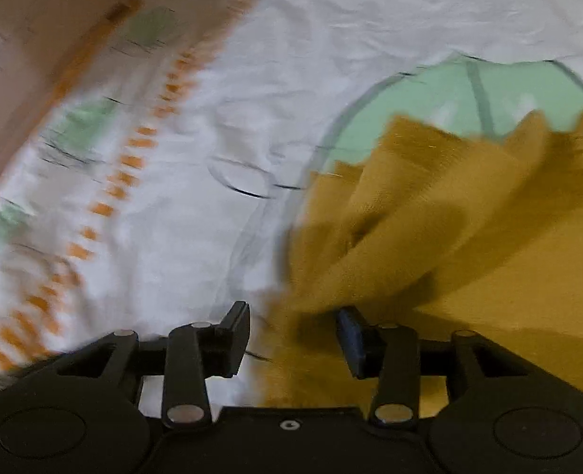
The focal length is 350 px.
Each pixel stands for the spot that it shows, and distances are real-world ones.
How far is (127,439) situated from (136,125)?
508 millimetres

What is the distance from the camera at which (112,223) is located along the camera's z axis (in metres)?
0.355

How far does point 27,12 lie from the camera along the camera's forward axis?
1.838 ft

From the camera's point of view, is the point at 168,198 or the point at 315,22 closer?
the point at 168,198

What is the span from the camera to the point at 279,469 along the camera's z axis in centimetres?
4.5

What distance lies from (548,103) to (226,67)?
37.4 cm

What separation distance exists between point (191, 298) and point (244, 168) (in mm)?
117

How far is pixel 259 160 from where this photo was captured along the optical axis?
0.286 metres

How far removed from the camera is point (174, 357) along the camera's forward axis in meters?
0.078

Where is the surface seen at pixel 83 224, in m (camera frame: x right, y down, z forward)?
(-0.270, -0.015, 0.401)

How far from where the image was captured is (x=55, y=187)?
46.2 centimetres

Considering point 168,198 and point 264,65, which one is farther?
point 264,65

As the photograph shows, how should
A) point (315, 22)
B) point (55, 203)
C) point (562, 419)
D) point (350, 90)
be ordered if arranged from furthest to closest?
point (55, 203) → point (315, 22) → point (350, 90) → point (562, 419)

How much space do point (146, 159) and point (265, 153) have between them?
18.8cm

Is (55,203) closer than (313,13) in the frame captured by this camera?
No

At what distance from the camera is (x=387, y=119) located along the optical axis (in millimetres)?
231

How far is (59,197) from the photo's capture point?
1.510 ft

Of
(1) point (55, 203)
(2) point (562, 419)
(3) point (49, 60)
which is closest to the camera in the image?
(2) point (562, 419)

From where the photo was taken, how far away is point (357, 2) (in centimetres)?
35.3

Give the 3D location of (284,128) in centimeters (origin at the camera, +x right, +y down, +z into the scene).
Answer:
(-0.6, -9.3, 29.2)

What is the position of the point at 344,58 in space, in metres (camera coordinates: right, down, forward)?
(0.049, -0.166, 0.297)

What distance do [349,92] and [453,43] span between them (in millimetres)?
102

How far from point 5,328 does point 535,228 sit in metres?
0.480
